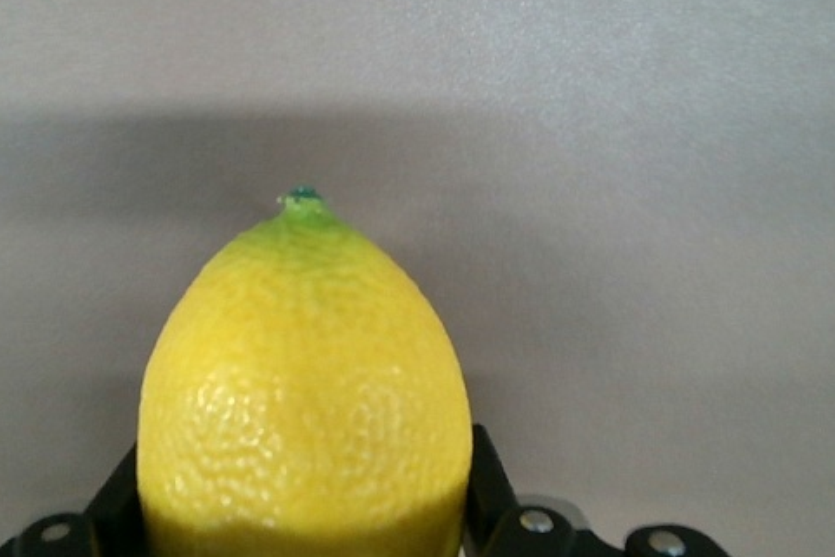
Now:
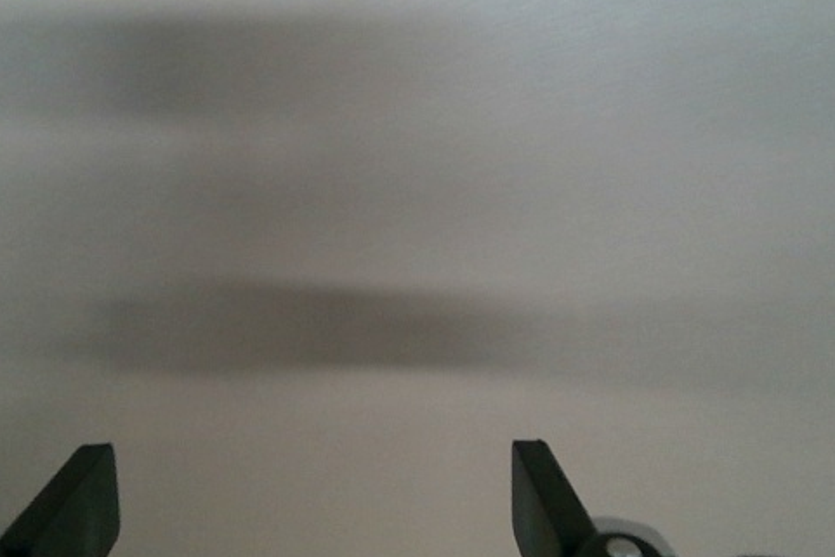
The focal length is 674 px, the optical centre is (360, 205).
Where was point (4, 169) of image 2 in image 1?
[95, 376]
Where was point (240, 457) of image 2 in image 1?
out of view
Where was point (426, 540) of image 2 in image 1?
out of view
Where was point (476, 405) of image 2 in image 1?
out of view
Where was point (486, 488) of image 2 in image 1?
out of view
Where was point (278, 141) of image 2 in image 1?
hidden
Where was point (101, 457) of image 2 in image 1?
on the gripper
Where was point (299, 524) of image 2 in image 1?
out of view
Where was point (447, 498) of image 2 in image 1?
out of view
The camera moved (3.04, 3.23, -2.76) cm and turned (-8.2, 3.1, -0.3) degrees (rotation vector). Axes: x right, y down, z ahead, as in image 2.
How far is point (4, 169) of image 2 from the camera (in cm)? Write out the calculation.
Same point in image 1: (95, 376)
Lens distortion: small
Corrected for the turn = (95, 376) rotated by (8.2, -3.1, 0.3) degrees = (59, 277)
Shift in y = 277 - 169 = 108 px
Pixels from centre = 277 - 205 = 72 px
Depth = (focal length × move down - pixels from centre × move ahead) / shift = (674 × 3.23 - 72 × (-2.76)) / 108 = (2177.02 - (-198.72)) / 108 = 2375.74 / 108 = 22.0 cm
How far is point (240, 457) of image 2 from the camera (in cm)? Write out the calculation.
Same point in image 1: out of view, so can't triangulate
Depth ≈ 24.5 cm
